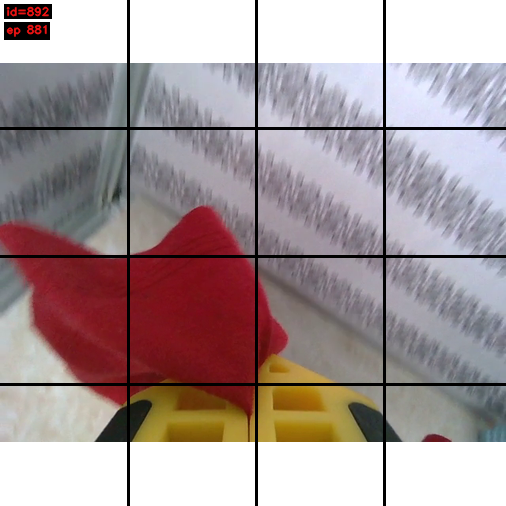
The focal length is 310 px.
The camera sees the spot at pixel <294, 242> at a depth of 60.4 cm.
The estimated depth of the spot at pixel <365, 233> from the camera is 54.2 cm.
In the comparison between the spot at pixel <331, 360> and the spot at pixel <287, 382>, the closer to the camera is the spot at pixel <287, 382>.
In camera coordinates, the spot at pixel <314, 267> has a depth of 62.7 cm.
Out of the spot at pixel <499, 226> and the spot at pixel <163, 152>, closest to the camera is the spot at pixel <499, 226>.
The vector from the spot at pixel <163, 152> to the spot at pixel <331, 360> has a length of 52.1 cm.
